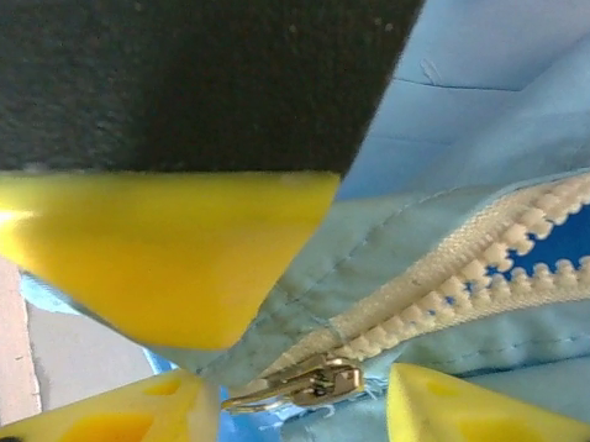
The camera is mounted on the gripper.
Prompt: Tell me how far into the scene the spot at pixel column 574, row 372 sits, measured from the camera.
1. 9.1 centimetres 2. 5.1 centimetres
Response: 1.

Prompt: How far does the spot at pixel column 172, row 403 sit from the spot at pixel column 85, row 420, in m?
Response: 0.012 metres.

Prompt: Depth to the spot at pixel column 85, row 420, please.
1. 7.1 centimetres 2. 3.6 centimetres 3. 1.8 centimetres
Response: 1.

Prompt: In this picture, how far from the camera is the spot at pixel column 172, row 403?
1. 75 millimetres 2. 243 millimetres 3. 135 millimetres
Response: 1.

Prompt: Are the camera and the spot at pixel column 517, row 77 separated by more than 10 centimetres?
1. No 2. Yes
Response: 2.

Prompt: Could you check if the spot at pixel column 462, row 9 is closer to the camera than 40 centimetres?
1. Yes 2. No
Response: 1.

